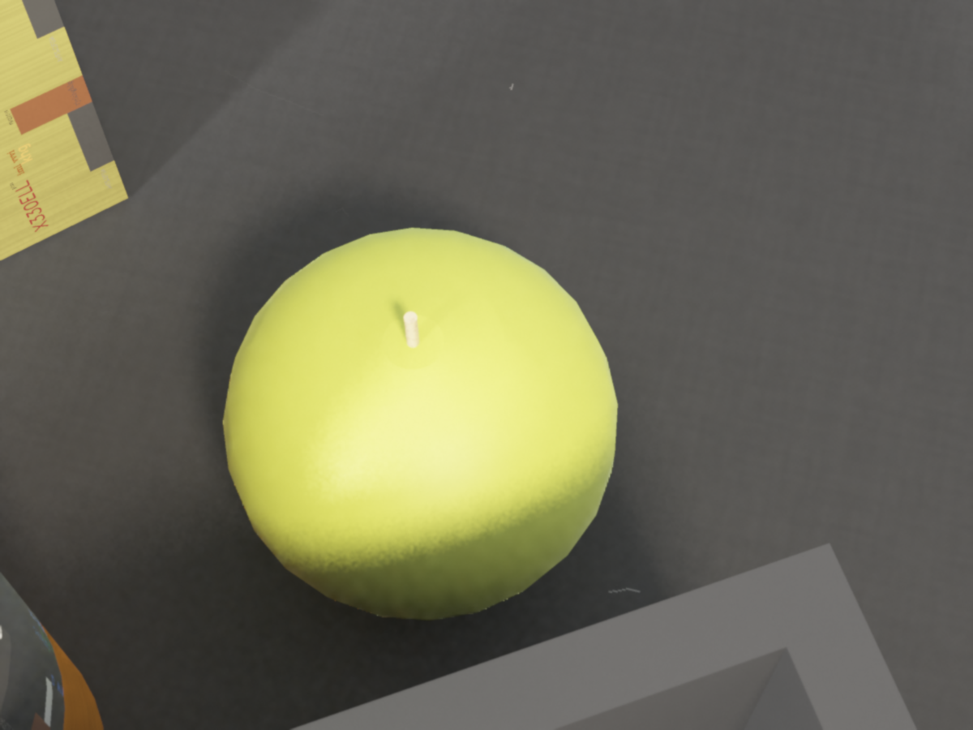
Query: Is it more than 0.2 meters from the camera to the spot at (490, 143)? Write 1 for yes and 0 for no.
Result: 1
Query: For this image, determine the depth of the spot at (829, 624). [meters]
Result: 0.262 meters
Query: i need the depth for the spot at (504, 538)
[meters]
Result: 0.335 meters
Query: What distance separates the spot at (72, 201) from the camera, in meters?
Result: 0.425 meters
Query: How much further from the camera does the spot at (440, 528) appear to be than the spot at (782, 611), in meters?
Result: 0.067 meters
